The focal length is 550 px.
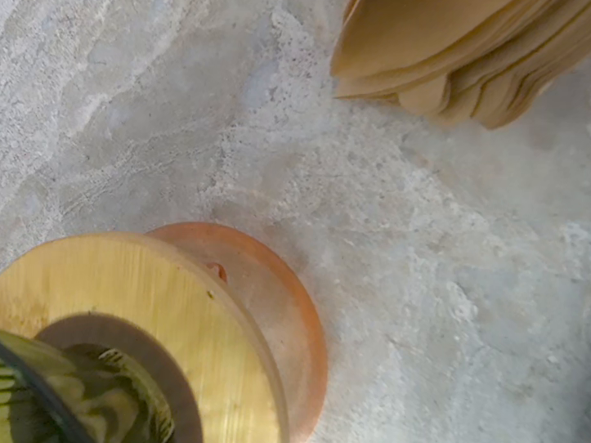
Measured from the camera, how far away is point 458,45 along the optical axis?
178 millimetres

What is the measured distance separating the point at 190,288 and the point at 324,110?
0.11m

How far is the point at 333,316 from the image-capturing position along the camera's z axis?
234 millimetres

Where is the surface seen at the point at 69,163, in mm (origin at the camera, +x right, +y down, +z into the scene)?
(-109, -26, 246)

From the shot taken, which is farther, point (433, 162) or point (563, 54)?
point (433, 162)

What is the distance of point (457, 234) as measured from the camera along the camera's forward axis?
8.85 inches

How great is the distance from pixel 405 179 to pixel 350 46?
2.19 inches

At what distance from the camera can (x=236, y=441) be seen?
137 millimetres

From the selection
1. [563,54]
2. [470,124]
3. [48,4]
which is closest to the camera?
[563,54]

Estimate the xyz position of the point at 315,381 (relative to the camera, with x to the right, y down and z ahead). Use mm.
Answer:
(5, 59, 222)

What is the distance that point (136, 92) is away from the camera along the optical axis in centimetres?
23.9

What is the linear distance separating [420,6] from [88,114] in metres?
0.15

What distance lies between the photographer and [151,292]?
137 millimetres

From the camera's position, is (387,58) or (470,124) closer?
(387,58)

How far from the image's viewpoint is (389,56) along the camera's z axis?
19.0 cm

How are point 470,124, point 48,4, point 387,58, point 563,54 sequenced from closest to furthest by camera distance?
point 563,54, point 387,58, point 470,124, point 48,4

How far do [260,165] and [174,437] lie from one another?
121 millimetres

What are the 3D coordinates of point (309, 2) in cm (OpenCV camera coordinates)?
(0.2, -8.1, 22.6)

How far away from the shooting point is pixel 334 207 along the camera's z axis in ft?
0.76

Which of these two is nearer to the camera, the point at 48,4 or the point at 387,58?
the point at 387,58

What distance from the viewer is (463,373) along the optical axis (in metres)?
0.23

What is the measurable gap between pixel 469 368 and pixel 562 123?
0.09 meters

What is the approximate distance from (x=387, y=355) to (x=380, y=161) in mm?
72
